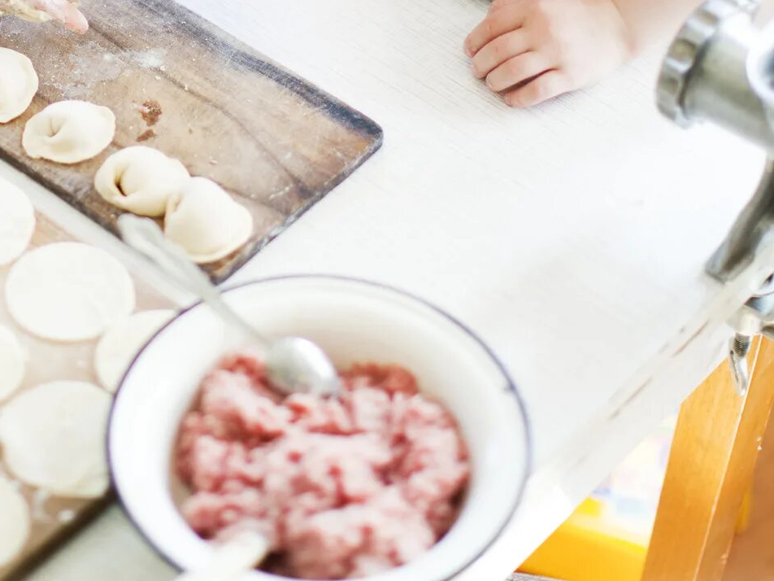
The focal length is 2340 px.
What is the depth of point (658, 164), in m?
1.518
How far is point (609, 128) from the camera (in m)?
1.538
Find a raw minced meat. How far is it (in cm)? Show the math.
Pixel: (323, 468)
Endpoints: (179, 451), (465, 485)
Apparent span = sqrt((465 - 179)^2 + (485 - 451)^2) = 288 px
Real span: about 15.9 cm
Distance from the camera = focal length * real span / apparent span = 2340 * 15.9 / 288 = 129.2 cm
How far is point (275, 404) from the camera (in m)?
1.321
